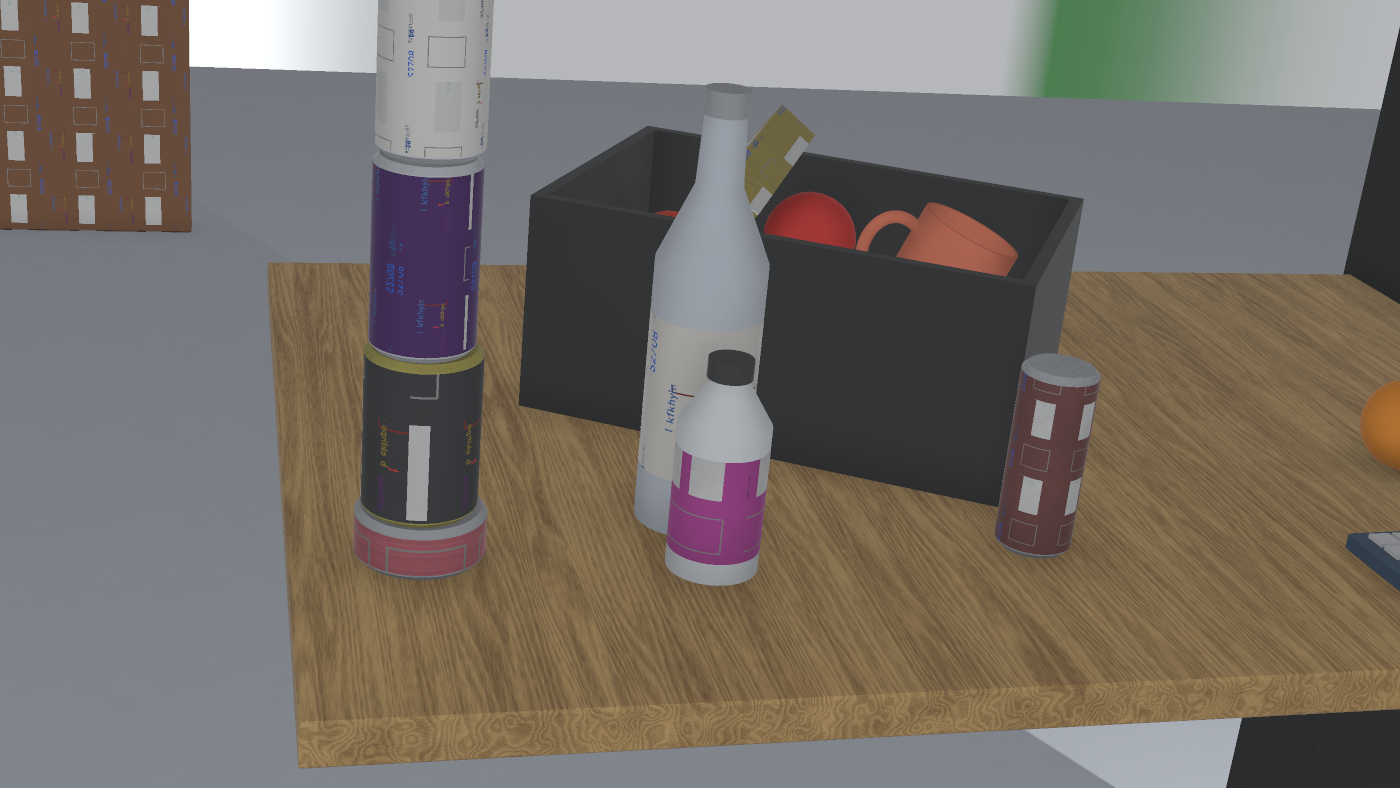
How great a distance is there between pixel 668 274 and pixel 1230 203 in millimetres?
4350

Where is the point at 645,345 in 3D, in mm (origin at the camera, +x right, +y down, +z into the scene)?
(-41, -36, 1400)

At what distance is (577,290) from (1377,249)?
0.969 metres

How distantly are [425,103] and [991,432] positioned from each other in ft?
1.624

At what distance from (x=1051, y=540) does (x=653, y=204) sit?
529 millimetres

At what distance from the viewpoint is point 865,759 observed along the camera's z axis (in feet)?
7.946

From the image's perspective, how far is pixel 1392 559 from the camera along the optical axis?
1297mm

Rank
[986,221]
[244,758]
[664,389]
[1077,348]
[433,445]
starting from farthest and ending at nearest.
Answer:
1. [244,758]
2. [1077,348]
3. [986,221]
4. [664,389]
5. [433,445]

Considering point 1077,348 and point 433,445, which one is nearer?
point 433,445

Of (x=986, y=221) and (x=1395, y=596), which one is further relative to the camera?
(x=986, y=221)

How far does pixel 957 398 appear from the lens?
52.58 inches

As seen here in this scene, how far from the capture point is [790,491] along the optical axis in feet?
4.419

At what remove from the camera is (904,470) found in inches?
53.82

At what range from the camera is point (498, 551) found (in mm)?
1219

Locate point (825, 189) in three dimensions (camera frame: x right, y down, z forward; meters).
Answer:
(0.106, -0.173, 1.578)

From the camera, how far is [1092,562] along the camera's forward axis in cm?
128.2

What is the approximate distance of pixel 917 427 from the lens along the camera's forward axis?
1353mm
